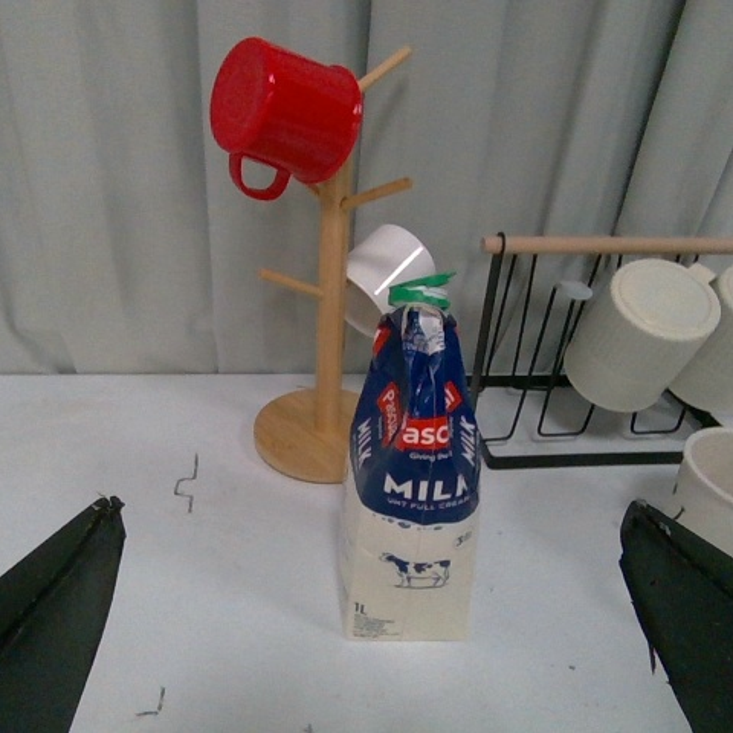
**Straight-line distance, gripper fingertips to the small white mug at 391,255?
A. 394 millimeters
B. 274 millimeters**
A.

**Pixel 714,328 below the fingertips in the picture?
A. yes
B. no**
B.

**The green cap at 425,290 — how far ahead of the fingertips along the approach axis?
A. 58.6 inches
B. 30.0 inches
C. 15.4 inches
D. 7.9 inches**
D.

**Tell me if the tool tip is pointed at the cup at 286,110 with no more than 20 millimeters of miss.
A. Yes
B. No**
B.

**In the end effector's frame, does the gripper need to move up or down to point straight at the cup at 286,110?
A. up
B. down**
A.

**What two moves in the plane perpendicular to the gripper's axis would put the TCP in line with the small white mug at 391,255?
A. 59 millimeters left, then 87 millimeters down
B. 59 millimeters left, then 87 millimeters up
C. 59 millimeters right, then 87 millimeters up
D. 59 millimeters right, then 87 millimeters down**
D.

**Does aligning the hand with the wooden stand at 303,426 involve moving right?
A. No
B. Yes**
A.

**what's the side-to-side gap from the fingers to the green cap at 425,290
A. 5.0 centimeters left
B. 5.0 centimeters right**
B.

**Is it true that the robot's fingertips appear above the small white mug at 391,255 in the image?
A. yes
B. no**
B.

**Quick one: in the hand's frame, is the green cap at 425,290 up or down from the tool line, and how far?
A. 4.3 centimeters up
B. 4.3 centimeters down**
B.

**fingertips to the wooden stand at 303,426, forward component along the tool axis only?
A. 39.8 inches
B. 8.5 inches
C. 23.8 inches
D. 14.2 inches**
D.

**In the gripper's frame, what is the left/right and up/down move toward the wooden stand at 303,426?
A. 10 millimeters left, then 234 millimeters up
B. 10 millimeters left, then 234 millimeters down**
B.

